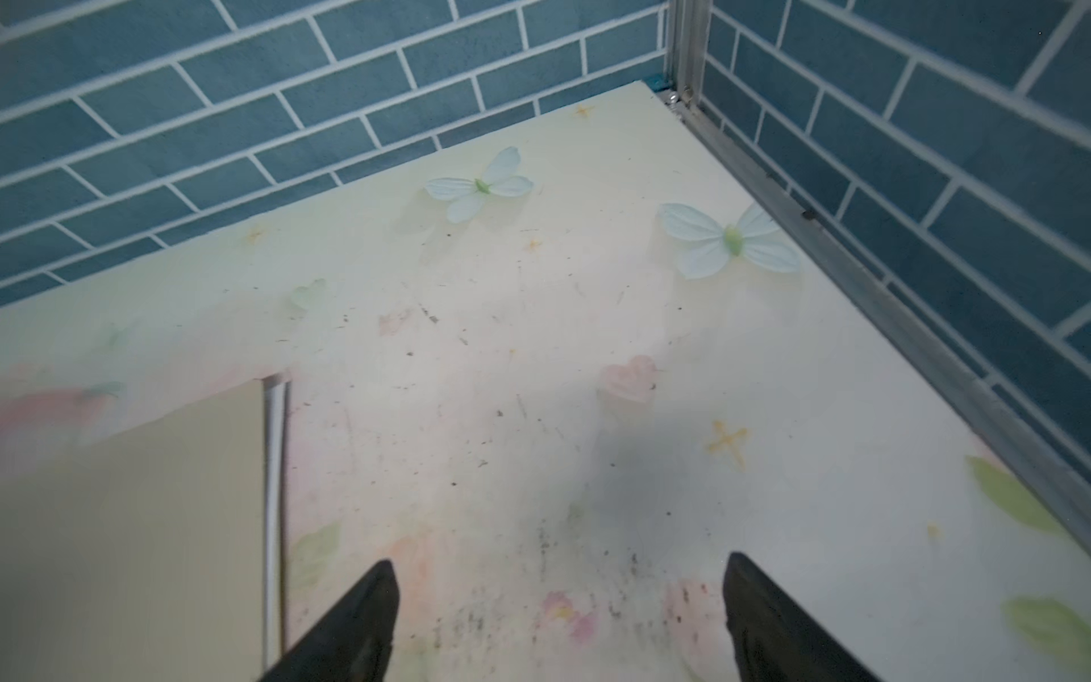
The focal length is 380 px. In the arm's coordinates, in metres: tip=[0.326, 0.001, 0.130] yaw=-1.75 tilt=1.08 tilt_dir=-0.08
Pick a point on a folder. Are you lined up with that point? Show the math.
Folder: pixel (129, 519)
Going straight down, the gripper lands at: (590, 605)
Error right in the picture ≈ -0.304 m
Error up in the picture ≈ 0.050 m
Picture right, in the arm's axes = (cos(yaw), sin(yaw)) = (cos(-1.75), sin(-1.75)) = (-0.178, -0.984)
Picture up, in the arm's axes = (-sin(yaw), cos(yaw)) = (0.984, -0.178)
Move = error right × picture right + error up × picture up = -0.304 × (-0.178, -0.984) + 0.050 × (0.984, -0.178) = (0.103, 0.290) m
Goal = tip + move = (0.326, 0.001) + (0.103, 0.290) = (0.429, 0.291) m
Length of the move = √(0.103² + 0.290²) = 0.308 m
Lined up (within 0.02 m)? 0.308 ≥ 0.02, so no
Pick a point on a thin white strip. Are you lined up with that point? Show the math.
Thin white strip: pixel (274, 472)
Going straight down, the gripper lands at: (590, 605)
Error right in the picture ≈ -0.206 m
Error up in the picture ≈ 0.073 m
Picture right, in the arm's axes = (cos(yaw), sin(yaw)) = (cos(-1.75), sin(-1.75)) = (-0.178, -0.984)
Picture up, in the arm's axes = (-sin(yaw), cos(yaw)) = (0.984, -0.178)
Move = error right × picture right + error up × picture up = -0.206 × (-0.178, -0.984) + 0.073 × (0.984, -0.178) = (0.108, 0.190) m
Goal = tip + move = (0.326, 0.001) + (0.108, 0.190) = (0.434, 0.191) m
Length of the move = √(0.108² + 0.190²) = 0.219 m
Lined up (within 0.02 m)? 0.219 ≥ 0.02, so no
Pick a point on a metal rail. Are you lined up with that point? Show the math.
Metal rail: pixel (885, 307)
Going straight down, the gripper lands at: (590, 605)
Error right in the picture ≈ 0.235 m
Error up in the picture ≈ 0.184 m
Picture right, in the arm's axes = (cos(yaw), sin(yaw)) = (cos(-1.75), sin(-1.75)) = (-0.178, -0.984)
Picture up, in the arm's axes = (-sin(yaw), cos(yaw)) = (0.984, -0.178)
Move = error right × picture right + error up × picture up = 0.235 × (-0.178, -0.984) + 0.184 × (0.984, -0.178) = (0.139, -0.264) m
Goal = tip + move = (0.326, 0.001) + (0.139, -0.264) = (0.465, -0.263) m
Length of the move = √(0.139² + (-0.264)²) = 0.298 m
Lined up (within 0.02 m)? 0.298 ≥ 0.02, so no
